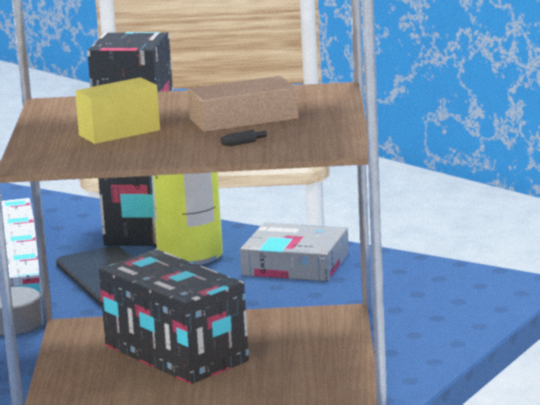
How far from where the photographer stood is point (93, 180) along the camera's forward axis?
3.247m

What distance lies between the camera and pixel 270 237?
1.859m

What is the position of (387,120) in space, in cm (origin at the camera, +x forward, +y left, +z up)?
(470.6, -29.6, 20.7)

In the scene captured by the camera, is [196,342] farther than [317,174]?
No

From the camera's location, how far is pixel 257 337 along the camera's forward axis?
5.520 ft

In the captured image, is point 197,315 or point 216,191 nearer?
point 197,315

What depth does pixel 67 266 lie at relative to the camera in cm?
187.0

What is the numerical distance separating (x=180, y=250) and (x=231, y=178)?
138.0 cm

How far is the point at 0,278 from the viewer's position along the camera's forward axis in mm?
1492

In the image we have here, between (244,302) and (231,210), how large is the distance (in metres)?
2.822

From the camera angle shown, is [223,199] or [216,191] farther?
[223,199]

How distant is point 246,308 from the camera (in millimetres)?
1764

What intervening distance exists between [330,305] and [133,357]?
0.204 m

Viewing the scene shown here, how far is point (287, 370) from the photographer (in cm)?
161.2

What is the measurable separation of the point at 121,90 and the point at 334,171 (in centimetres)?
314.3

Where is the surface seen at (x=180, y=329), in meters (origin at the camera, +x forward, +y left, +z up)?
(1.584, 0.075, -0.107)

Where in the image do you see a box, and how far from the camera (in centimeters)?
(175, 315), 158.6 centimeters

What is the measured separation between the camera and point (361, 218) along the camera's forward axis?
1.714 metres
